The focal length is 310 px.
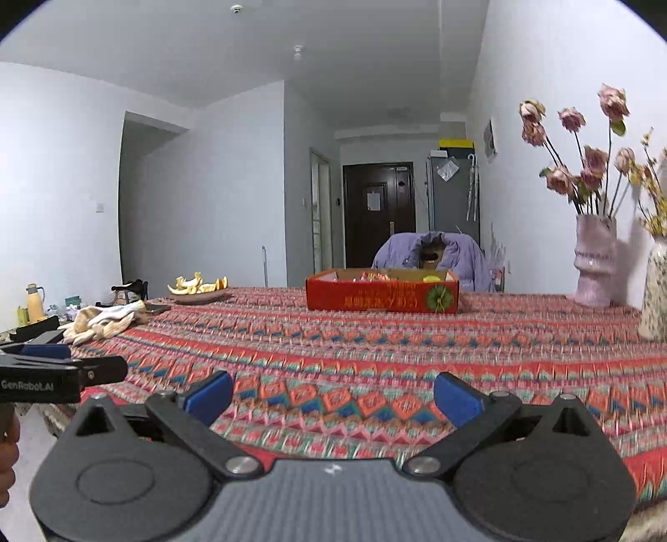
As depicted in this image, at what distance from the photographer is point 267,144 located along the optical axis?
292.7 centimetres

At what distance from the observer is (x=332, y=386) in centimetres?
32.7

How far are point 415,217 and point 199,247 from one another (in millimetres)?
3295

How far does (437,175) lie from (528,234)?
69.92 inches

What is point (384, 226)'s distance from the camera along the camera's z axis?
4.969m

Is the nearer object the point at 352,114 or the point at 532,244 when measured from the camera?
the point at 532,244

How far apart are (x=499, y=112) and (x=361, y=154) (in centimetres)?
333.9

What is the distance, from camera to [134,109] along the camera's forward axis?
228.7 cm

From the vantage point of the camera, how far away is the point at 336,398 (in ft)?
0.993

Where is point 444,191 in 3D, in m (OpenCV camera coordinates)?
(1.152, -1.153, 2.989)

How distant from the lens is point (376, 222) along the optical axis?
16.376 feet

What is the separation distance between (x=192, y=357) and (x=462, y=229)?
3.147 metres

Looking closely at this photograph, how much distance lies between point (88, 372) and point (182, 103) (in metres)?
4.010

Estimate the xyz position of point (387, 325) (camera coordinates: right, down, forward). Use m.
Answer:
(0.092, 0.044, 0.550)

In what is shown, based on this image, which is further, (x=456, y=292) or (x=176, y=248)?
(x=176, y=248)

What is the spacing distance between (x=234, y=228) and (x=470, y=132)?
9.571 feet

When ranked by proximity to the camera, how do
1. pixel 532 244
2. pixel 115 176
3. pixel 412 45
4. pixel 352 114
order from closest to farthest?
pixel 532 244, pixel 412 45, pixel 115 176, pixel 352 114

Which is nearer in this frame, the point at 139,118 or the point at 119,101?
the point at 119,101

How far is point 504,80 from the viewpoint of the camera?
55.21 inches

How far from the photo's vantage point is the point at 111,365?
0.167 m

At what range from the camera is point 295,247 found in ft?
11.066

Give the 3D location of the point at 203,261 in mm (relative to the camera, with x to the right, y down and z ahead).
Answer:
(-1561, -475, 3419)

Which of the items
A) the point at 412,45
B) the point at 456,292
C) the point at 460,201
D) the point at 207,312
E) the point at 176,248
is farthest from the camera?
the point at 176,248
